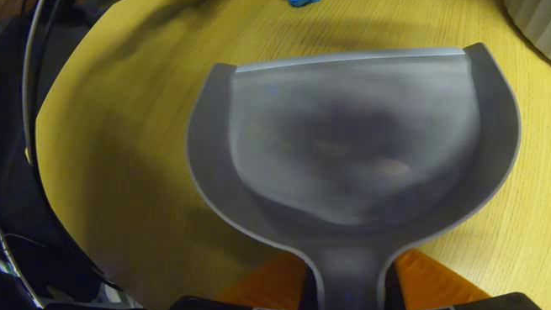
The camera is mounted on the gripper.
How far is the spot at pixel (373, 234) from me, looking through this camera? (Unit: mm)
138
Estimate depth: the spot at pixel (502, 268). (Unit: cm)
12.1
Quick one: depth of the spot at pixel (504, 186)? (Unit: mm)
136
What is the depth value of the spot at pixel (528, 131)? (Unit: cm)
13.6
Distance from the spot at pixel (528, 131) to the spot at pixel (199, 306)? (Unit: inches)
9.4
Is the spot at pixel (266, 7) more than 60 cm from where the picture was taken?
No.
